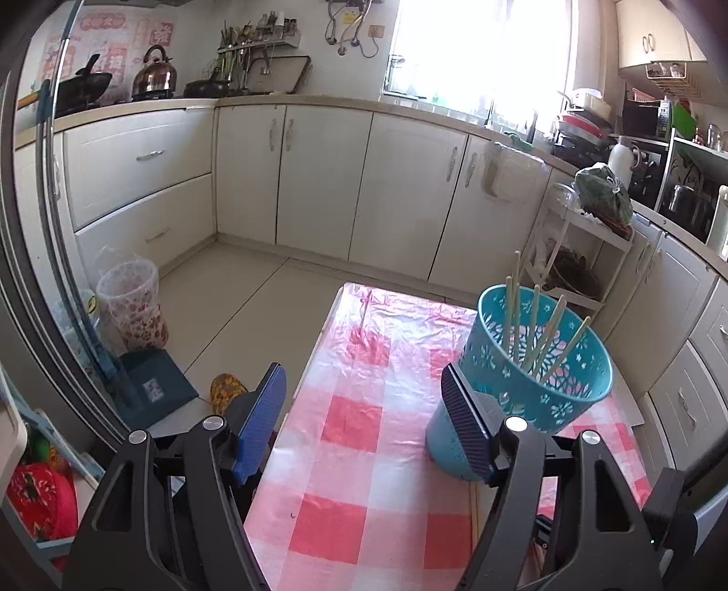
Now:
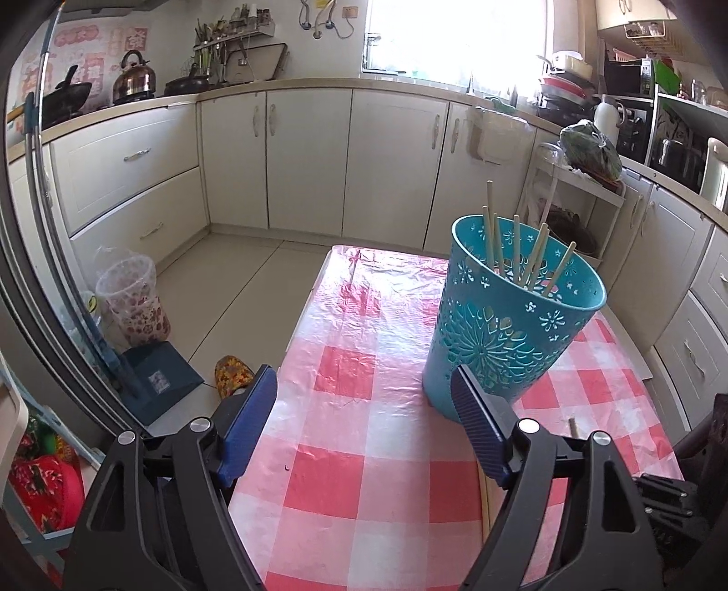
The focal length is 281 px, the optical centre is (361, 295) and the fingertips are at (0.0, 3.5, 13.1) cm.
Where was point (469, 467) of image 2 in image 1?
[465, 520]
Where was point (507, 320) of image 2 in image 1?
[521, 406]
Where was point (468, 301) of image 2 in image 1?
[486, 383]
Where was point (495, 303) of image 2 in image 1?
[512, 389]
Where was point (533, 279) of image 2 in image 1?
[545, 350]
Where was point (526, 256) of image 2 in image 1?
[542, 326]
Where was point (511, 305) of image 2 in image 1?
[527, 393]
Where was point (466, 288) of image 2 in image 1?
[486, 373]
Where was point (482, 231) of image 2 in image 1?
[503, 301]
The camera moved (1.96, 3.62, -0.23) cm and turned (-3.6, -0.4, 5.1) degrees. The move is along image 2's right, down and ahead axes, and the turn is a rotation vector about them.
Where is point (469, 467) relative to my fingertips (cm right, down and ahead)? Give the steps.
Same point in image 1: (465, 520)
Lens distortion: too large to triangulate
Estimated depth ≈ 19.8 cm
Right of the camera ≈ 9.4 cm
Down from the camera ≈ 15.0 cm
From the fingertips = (right, down, depth) − fingertips = (9.4, 15.0, 19.8) − (0.0, 3.5, 13.1) = (9.4, 11.5, 6.7) cm
Between the fingers? no
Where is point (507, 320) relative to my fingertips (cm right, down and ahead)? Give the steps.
Same point in image 1: (521, 406)
Lens distortion: too large to triangulate
Estimated depth ≈ 15.1 cm
Right of the camera ≈ 8.7 cm
Down from the camera ≈ 1.5 cm
From the fingertips = (right, down, depth) − fingertips = (8.7, 1.5, 15.1) − (0.0, 3.5, 13.1) = (8.7, -2.0, 2.0) cm
Between the fingers? no
